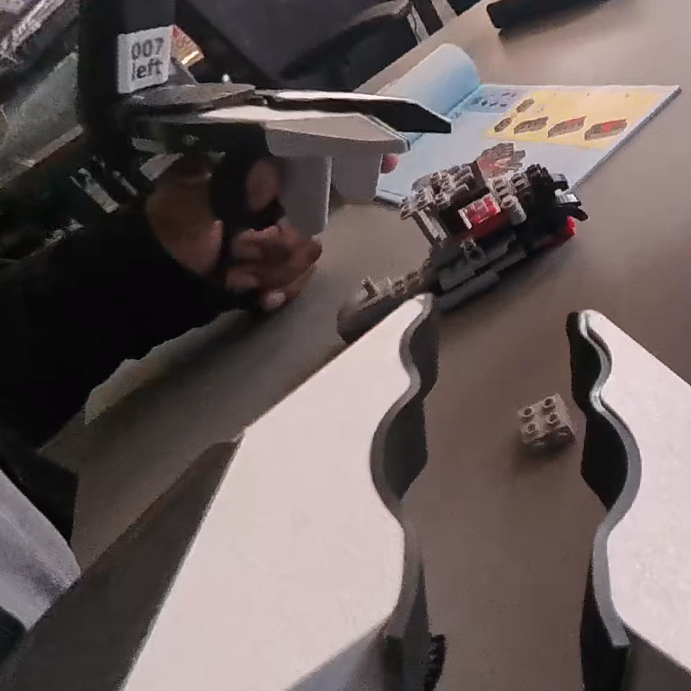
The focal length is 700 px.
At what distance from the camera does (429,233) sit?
0.310 meters

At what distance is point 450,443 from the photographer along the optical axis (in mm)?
259

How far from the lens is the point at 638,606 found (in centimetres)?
6.7

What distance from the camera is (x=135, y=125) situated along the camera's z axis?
0.378 metres

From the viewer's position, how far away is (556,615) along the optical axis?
181 millimetres

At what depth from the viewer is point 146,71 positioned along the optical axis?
41.0 centimetres

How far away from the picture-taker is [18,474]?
0.407 metres

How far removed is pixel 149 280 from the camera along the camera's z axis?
1.393 feet
